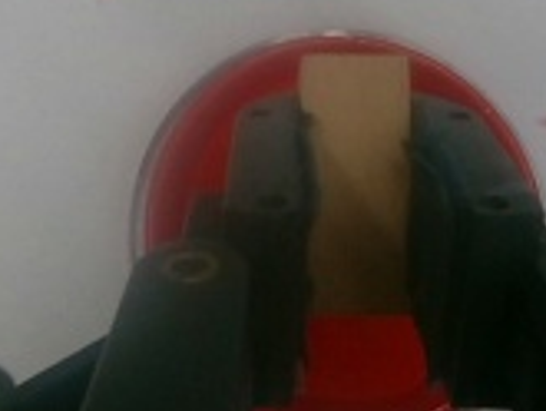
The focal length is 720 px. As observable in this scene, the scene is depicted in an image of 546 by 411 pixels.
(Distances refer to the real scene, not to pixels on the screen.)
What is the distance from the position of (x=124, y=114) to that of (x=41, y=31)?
0.025 m

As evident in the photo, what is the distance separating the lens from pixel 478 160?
8.8cm

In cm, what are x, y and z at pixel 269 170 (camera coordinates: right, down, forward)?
(0.0, -0.4, 8.8)

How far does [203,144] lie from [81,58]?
3.7cm

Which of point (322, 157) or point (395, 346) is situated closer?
point (322, 157)

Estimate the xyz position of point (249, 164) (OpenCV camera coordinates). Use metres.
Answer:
(-0.003, -0.005, 0.089)

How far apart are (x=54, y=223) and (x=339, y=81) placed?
0.070 meters

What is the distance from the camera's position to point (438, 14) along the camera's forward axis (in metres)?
0.159

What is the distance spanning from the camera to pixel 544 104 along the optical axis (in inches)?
6.22

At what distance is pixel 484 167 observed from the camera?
3.42 inches

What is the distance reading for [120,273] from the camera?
14.3 cm

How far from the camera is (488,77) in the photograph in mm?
157

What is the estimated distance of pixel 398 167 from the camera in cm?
9.9

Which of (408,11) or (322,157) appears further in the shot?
(408,11)

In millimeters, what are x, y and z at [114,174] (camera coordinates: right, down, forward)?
(-32, -7, 146)

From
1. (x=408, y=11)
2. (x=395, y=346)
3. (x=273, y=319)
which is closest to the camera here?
(x=273, y=319)

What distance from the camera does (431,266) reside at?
8.8cm

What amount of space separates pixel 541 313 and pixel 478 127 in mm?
32

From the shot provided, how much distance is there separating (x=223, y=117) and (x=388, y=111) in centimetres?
4.2

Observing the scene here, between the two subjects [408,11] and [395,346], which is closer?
[395,346]

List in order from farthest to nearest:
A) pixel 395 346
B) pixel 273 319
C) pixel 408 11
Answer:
pixel 408 11 > pixel 395 346 > pixel 273 319

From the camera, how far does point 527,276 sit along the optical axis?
78 millimetres

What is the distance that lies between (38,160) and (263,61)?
5.0 centimetres
